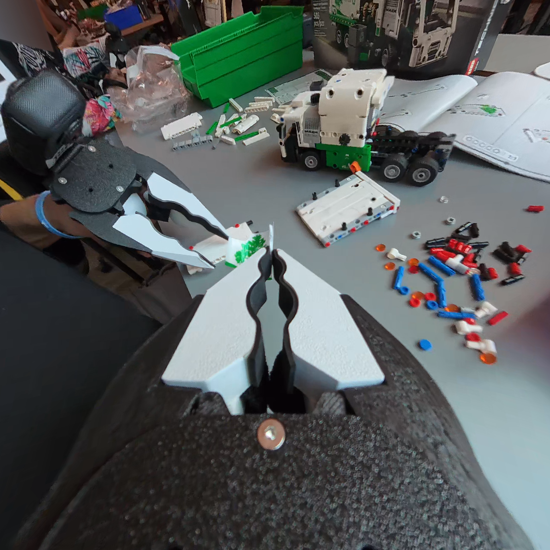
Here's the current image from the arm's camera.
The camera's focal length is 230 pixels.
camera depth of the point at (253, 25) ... 64.1 cm
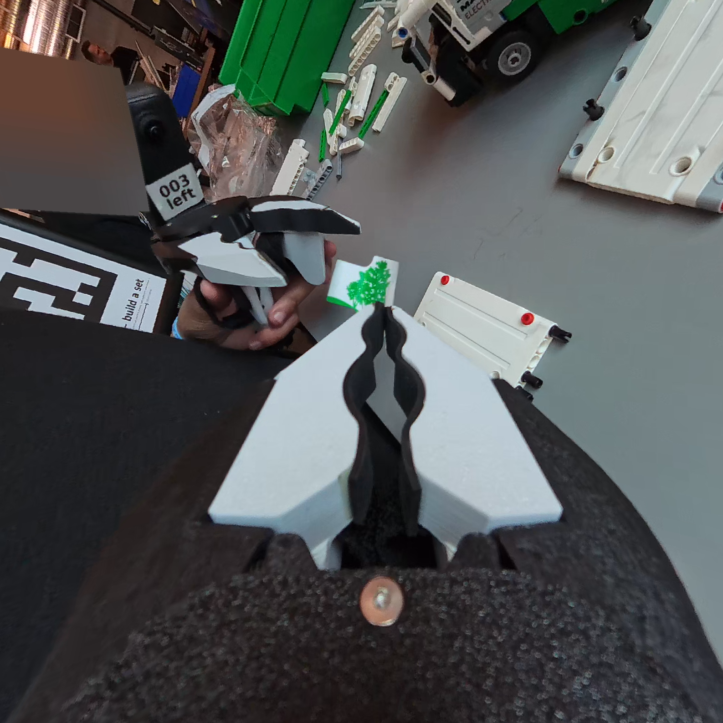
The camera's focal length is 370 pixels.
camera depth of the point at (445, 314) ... 21.4 cm
